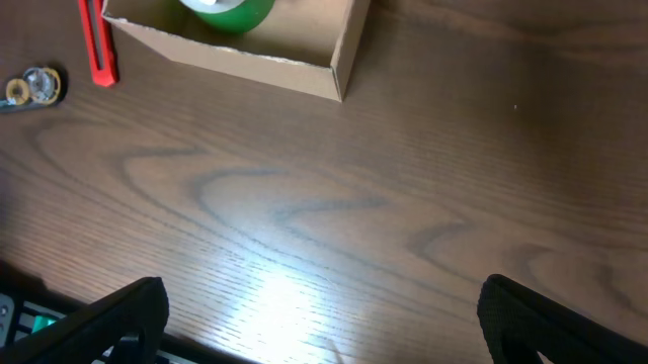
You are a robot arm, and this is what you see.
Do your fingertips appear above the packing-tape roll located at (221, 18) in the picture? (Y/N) N.
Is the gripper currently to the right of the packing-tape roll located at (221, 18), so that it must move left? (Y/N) Y
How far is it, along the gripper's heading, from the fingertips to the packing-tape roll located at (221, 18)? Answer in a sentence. The along-axis distance from the fingertips to the packing-tape roll located at (221, 18) works out to 26.4cm.
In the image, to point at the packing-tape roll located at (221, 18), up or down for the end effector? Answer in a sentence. In image space, the end effector points at the packing-tape roll located at (221, 18) after moving up.
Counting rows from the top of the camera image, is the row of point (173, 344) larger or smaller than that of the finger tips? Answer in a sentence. The row number is larger for point (173, 344).
